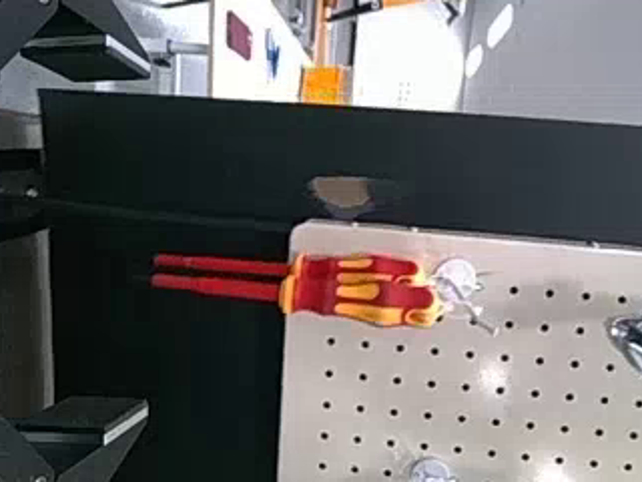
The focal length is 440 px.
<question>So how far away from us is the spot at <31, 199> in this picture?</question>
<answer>The camera is 41.0 cm from the spot at <31, 199>.</answer>
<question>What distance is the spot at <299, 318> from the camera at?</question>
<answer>36.9 cm from the camera.</answer>
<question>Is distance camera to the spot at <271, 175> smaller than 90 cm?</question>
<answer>Yes</answer>
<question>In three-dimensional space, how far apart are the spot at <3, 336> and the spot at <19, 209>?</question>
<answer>It comes to 12.2 cm.</answer>
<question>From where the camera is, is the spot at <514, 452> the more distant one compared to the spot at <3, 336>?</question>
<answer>No</answer>
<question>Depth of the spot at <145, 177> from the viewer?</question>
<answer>Close to 42.6 cm.</answer>
